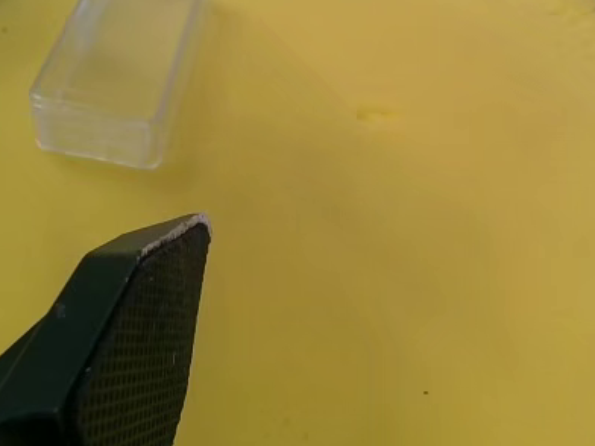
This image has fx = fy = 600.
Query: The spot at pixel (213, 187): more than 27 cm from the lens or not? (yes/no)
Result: No
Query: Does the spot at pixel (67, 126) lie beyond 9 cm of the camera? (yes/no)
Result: Yes
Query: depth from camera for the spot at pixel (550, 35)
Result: Roughly 27.2 cm from the viewpoint.
